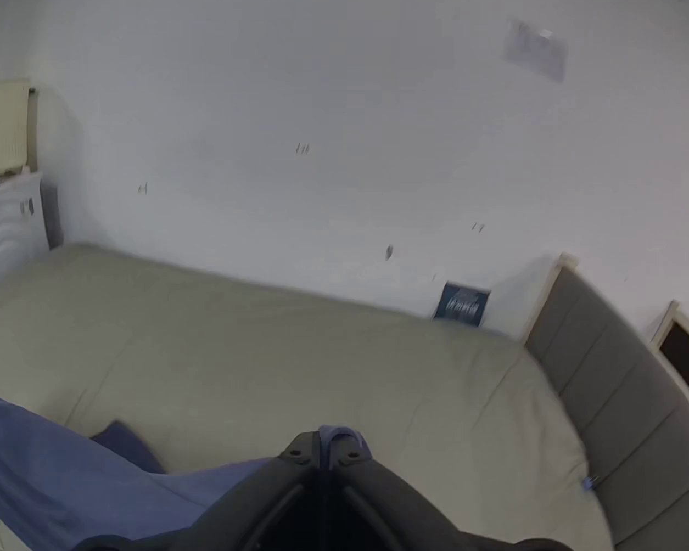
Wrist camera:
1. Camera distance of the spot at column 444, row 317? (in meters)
That's 1.090 m.
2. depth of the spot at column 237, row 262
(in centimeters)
Roughly 110.9 cm.
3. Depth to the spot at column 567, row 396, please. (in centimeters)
It's 66.4 cm away.
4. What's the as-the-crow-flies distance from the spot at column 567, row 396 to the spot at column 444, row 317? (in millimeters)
The distance is about 519 mm.
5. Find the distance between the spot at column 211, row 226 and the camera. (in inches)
That's 41.9 in.
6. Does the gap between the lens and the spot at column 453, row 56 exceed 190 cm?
no
